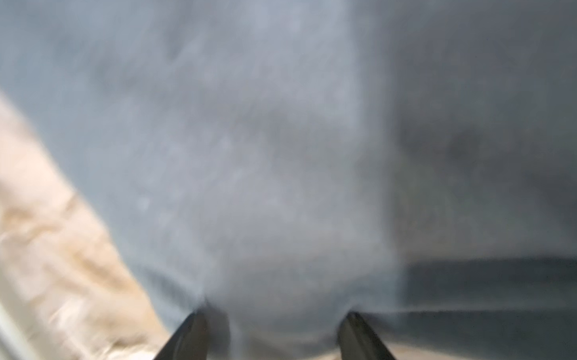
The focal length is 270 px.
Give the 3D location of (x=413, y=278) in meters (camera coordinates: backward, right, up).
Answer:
(-0.097, 0.044, -0.033)

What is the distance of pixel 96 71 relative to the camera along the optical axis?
7.4 cm

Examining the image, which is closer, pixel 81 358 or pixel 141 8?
pixel 141 8

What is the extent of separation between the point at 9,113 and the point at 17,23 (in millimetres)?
27

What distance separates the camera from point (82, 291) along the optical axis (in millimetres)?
109

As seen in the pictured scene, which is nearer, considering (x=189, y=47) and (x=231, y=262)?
(x=189, y=47)

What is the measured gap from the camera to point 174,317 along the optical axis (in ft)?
0.35

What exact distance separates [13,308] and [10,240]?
0.04 metres

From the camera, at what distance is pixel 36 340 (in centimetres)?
12.2

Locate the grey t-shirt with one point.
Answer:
(270,124)

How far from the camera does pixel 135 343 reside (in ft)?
0.39

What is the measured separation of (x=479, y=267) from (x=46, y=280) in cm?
16.9

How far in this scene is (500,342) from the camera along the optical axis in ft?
0.35

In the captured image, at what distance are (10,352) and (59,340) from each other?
3.2 centimetres

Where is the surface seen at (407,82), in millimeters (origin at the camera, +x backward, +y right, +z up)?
(-73, 32, 25)

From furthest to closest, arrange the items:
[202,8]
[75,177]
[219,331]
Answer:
[219,331]
[75,177]
[202,8]

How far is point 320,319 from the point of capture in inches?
4.14

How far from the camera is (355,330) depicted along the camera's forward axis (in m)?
0.09
